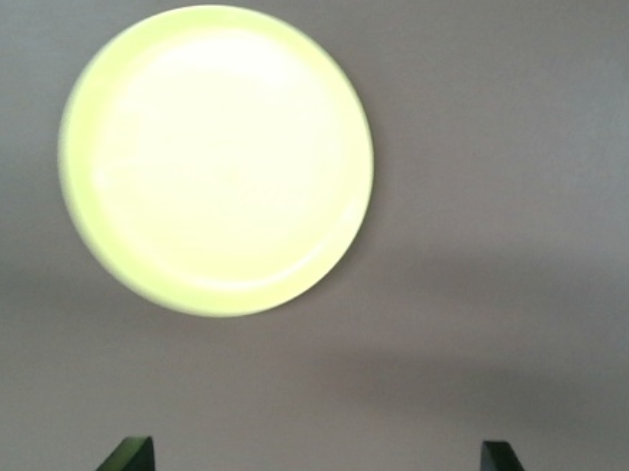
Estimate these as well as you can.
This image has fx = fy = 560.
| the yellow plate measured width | 188 mm |
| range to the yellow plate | 346 mm |
